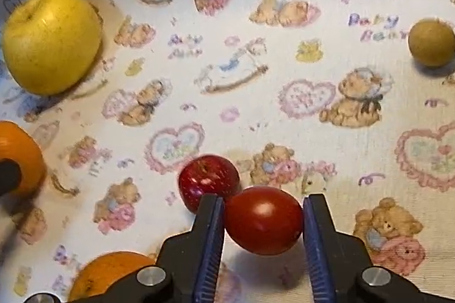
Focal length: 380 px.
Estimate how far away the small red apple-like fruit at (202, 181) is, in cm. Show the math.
Real size ≈ 2.6 cm
Edges: (179, 192), (235, 168)
Size in pixels = √((235 - 179)² + (192 - 168)²) = 61 px
Distance from the camera = focal length · real size / size in pixels = 380 · 2.6 / 61 = 16.2 cm
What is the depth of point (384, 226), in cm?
13.0
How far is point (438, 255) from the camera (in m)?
0.115
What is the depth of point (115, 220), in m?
0.175
